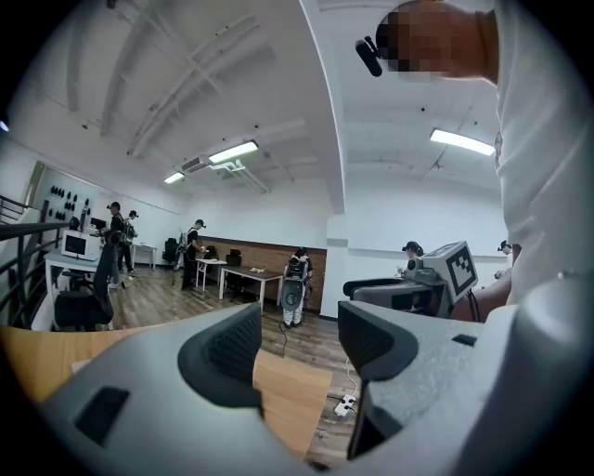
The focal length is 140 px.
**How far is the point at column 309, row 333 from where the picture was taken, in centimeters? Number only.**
197

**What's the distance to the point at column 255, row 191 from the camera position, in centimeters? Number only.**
377

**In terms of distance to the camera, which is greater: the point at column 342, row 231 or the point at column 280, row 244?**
point at column 280, row 244

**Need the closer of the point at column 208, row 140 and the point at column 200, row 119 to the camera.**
point at column 200, row 119

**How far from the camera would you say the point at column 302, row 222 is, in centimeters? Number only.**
319

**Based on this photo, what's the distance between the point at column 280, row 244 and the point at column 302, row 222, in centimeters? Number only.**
72

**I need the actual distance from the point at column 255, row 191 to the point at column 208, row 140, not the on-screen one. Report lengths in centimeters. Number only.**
178

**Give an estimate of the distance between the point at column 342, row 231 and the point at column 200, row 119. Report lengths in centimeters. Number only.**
357

